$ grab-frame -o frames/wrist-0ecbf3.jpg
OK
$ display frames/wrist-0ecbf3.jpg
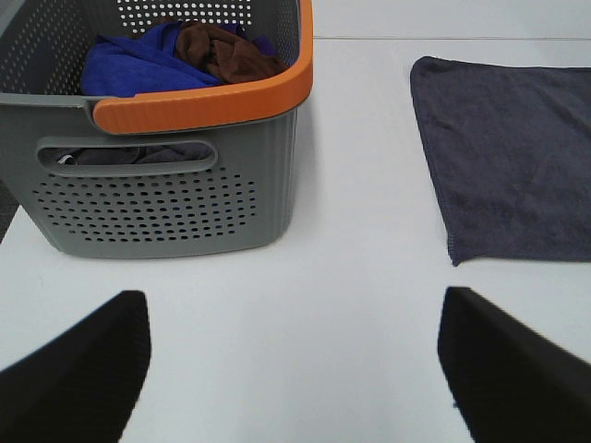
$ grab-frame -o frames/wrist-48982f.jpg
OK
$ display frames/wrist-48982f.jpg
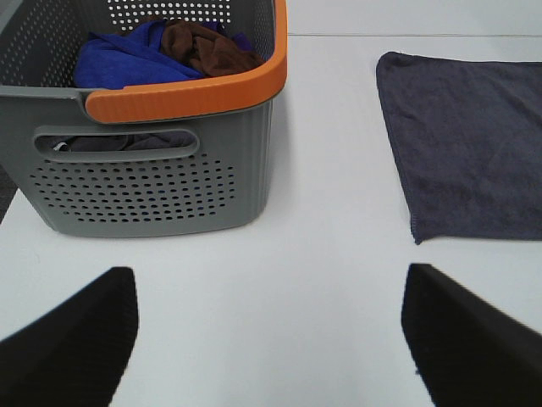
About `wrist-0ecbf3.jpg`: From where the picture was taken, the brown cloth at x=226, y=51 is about 0.542 m away.
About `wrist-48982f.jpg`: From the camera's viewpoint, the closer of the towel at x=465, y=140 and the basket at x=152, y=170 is the basket.
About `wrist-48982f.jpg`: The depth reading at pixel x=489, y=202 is 0.467 m.
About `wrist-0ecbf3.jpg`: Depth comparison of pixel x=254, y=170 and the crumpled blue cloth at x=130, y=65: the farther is the crumpled blue cloth at x=130, y=65.
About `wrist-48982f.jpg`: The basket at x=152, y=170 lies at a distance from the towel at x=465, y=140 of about 0.397 m.
